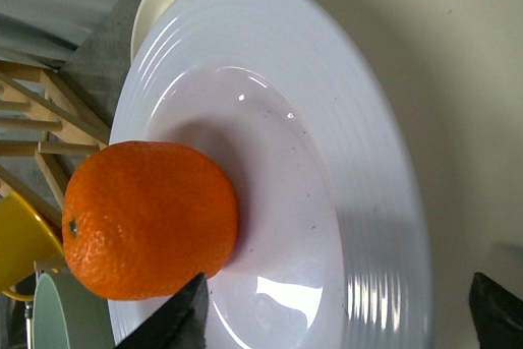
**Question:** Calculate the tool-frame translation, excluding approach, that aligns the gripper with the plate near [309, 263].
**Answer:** 0.003 m to the left, then 0.033 m down

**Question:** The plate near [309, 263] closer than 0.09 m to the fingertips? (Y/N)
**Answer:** Y

